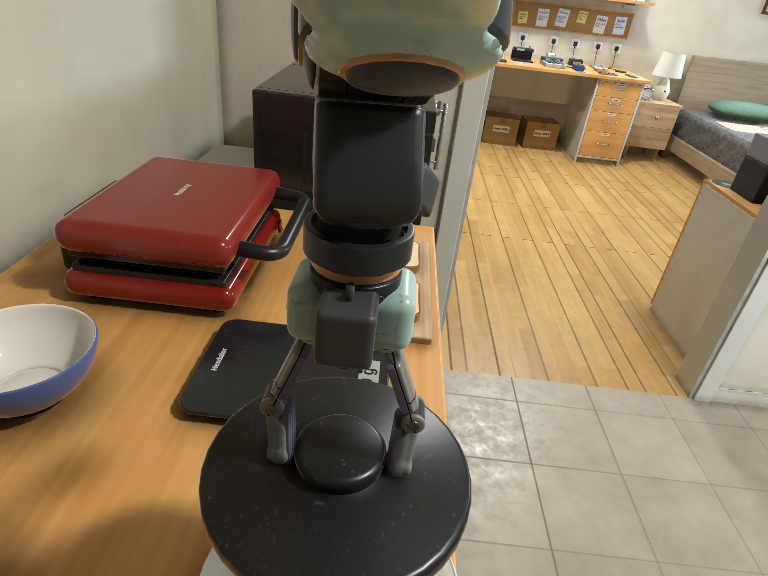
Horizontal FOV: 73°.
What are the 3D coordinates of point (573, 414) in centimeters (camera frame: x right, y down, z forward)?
(70.9, 47.4, 194.8)

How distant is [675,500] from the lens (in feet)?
5.431

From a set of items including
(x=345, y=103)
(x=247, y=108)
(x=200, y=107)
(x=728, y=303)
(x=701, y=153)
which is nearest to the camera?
(x=345, y=103)

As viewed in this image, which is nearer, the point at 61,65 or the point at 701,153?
the point at 61,65

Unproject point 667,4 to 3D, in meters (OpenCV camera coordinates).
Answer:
(2.623, -2.623, 4.815)

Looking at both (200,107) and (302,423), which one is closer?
(302,423)

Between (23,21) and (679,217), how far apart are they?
13.746 feet

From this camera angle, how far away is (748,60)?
5.014m

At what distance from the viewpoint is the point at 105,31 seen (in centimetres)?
95.6

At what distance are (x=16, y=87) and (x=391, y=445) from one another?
811 mm

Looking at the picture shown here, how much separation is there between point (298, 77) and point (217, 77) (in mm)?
542

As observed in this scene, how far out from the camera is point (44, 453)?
0.496 meters

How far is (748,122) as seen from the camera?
4880 millimetres

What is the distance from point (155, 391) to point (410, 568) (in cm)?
43.3

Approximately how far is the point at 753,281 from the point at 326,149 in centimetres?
209.9

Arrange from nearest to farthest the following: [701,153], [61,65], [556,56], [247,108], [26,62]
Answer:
1. [26,62]
2. [61,65]
3. [247,108]
4. [701,153]
5. [556,56]

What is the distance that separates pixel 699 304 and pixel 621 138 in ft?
9.963

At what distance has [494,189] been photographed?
403.0 cm

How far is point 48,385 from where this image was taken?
0.487m

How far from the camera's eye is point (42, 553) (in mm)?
416

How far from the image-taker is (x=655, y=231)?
3.621 meters

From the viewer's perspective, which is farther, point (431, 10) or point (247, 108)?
point (247, 108)

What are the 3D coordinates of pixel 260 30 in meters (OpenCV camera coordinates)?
(-0.356, -0.743, 1.501)
